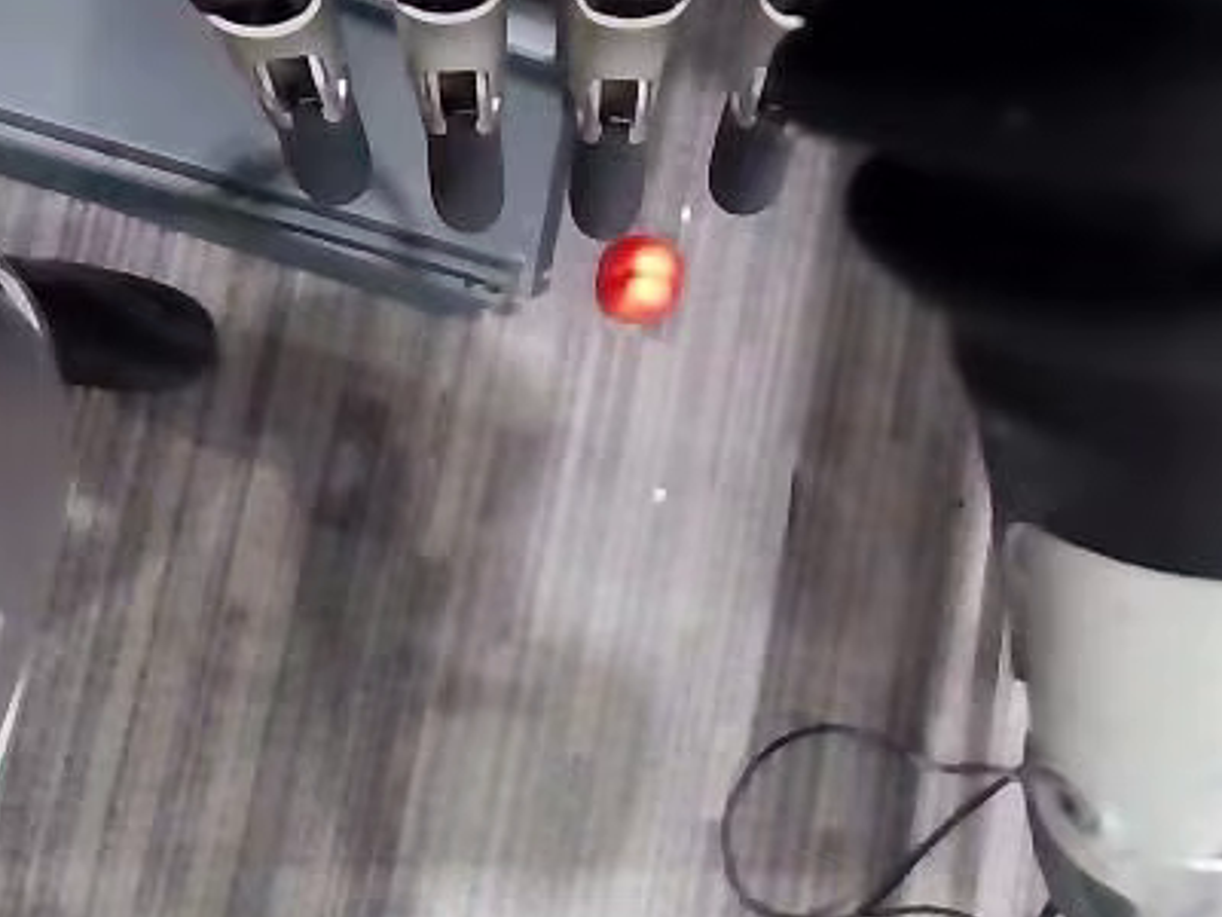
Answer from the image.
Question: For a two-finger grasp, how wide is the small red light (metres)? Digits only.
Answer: 0.060

